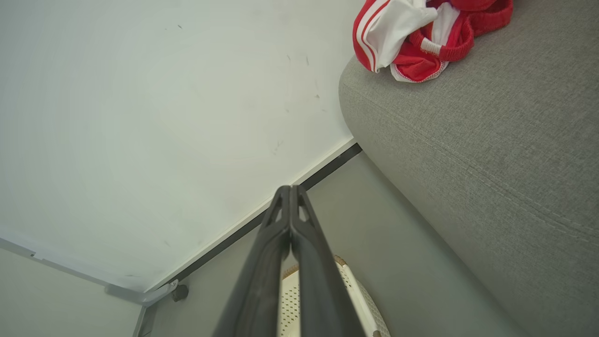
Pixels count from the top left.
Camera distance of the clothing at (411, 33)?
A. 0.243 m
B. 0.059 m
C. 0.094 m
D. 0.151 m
A. 0.243 m
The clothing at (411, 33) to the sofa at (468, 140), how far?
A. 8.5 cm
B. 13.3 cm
B. 13.3 cm
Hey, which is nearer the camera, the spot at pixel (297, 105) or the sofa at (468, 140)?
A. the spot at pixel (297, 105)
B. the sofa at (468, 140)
B. the sofa at (468, 140)
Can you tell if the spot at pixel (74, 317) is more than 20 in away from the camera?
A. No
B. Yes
B. Yes
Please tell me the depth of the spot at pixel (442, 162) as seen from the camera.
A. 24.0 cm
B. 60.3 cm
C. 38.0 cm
A. 24.0 cm
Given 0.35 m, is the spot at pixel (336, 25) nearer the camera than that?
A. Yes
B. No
B. No
